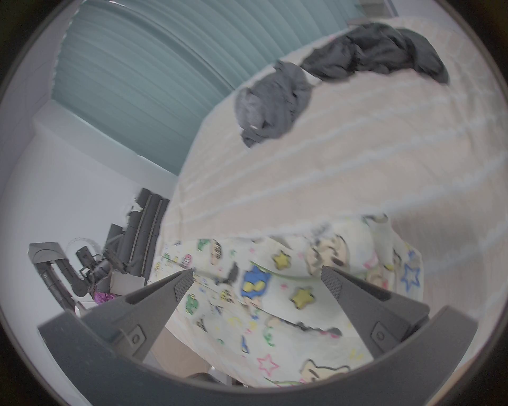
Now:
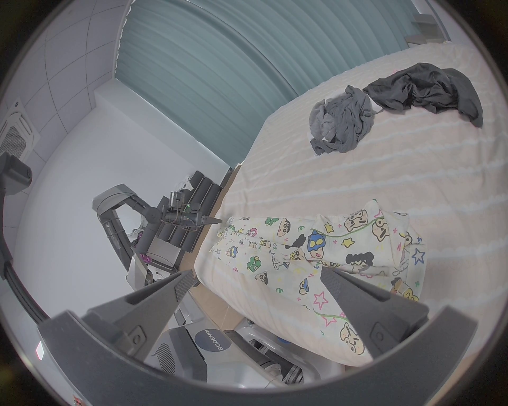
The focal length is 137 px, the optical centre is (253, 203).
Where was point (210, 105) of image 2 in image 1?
[146, 114]
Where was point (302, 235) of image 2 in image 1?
[235, 264]
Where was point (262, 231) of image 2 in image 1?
[196, 258]
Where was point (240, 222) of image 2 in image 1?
[174, 249]
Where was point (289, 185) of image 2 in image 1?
[219, 193]
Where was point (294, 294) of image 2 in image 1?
[237, 350]
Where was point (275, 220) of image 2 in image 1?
[206, 243]
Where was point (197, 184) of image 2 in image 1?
[145, 203]
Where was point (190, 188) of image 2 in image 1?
[139, 209]
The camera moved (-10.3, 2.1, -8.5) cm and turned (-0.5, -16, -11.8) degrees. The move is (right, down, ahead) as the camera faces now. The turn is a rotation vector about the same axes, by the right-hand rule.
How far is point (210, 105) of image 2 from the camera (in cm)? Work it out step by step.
Match in image 1: (146, 114)
Lens distortion: too large to triangulate
Estimated depth: about 157.4 cm
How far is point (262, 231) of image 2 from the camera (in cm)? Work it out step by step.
Match in image 1: (196, 258)
Lens distortion: too large to triangulate
Estimated depth: about 42.2 cm
